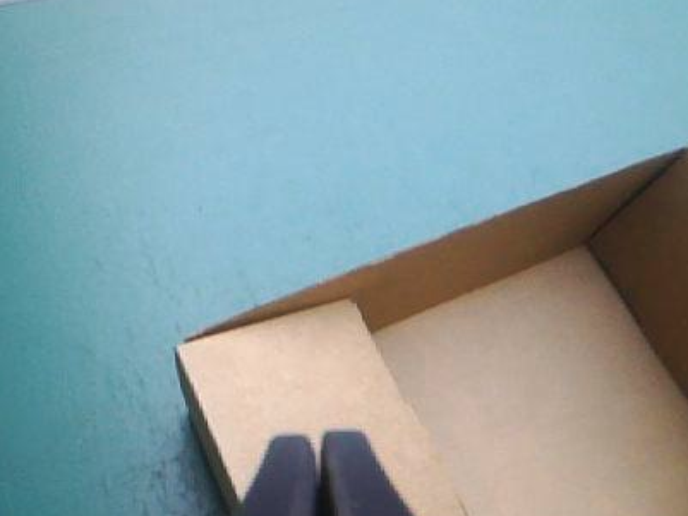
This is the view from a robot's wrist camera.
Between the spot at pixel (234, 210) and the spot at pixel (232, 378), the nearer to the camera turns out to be the spot at pixel (232, 378).
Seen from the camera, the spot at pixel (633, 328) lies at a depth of fifty-one centimetres.
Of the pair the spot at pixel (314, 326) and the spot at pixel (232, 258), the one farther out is the spot at pixel (232, 258).
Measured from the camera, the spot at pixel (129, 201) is fifty-one centimetres away.
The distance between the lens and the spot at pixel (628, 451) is forty-seven centimetres.
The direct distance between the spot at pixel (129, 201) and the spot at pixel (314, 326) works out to nineteen centimetres.
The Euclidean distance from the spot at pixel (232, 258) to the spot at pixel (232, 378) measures sixteen centimetres.
